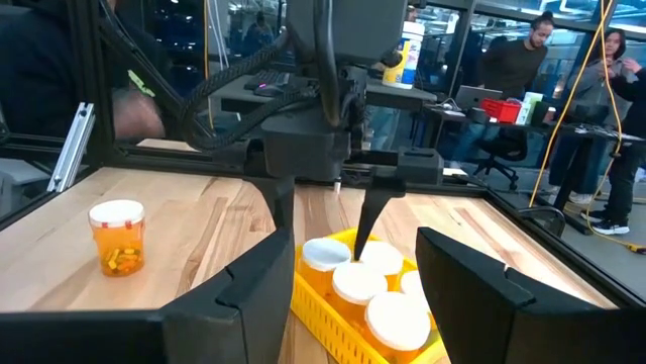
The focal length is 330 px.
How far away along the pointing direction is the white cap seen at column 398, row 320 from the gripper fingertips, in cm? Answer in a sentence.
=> In the pointing direction, the distance still to close between the jaws and the white cap seen at column 398, row 320 is 8.9cm.
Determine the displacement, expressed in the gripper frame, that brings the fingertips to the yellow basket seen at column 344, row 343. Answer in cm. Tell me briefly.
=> Shift 0.1cm to the right, 14.4cm down and 9.1cm forward.
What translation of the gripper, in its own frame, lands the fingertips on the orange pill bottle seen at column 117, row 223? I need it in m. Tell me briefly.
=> Shift 0.209m to the left, 0.088m down and 0.175m forward.
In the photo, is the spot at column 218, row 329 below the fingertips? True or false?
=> True.
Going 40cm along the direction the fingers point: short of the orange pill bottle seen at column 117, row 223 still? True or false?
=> False
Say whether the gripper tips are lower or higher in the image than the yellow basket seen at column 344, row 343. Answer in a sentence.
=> The gripper tips are higher in the image.
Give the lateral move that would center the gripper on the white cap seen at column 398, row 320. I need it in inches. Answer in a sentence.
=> The TCP must translate sideways to align with the white cap seen at column 398, row 320, by 1.5in to the right.
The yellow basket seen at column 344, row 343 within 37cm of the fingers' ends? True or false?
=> True
